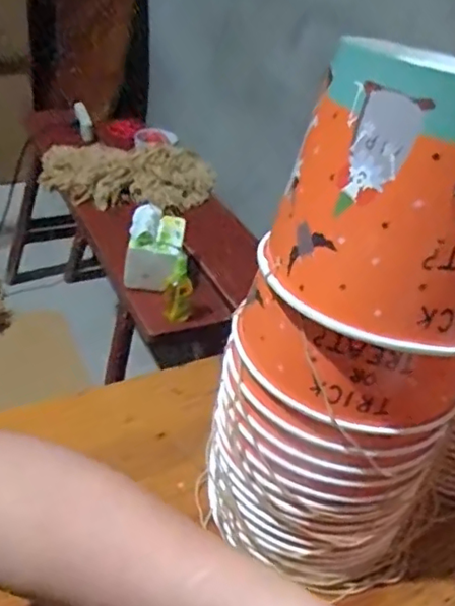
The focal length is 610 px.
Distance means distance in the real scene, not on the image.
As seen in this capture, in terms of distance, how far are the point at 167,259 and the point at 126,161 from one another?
0.370 meters

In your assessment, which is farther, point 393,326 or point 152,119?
point 152,119

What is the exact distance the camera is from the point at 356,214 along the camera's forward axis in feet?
1.040

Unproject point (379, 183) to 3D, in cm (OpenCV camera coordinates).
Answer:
(7.6, -6.0, 30.8)

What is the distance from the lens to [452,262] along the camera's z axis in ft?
1.032

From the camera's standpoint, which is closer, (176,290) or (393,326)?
(393,326)

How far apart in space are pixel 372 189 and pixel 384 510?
23.5 cm

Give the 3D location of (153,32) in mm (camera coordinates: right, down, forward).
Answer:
(-173, -633, 1462)

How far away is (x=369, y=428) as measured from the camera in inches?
14.72

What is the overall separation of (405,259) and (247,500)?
226 millimetres

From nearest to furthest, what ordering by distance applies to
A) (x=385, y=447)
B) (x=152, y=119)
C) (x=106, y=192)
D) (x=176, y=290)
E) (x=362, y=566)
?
(x=385, y=447) < (x=362, y=566) < (x=176, y=290) < (x=106, y=192) < (x=152, y=119)

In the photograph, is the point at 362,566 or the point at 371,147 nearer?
the point at 371,147

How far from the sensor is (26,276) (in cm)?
186.8

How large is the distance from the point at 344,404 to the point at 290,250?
3.89 inches

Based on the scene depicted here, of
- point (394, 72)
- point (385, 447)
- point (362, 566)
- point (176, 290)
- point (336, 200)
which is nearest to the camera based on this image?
point (394, 72)

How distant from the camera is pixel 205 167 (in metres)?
1.401

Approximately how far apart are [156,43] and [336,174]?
52.21 inches

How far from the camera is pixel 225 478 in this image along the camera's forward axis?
0.453 m

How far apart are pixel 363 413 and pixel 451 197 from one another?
140mm

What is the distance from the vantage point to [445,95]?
0.289m

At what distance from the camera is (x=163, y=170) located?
4.441 ft

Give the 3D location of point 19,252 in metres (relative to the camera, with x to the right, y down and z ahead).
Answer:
(-0.608, -0.148, 1.791)

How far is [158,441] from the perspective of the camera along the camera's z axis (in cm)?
56.1
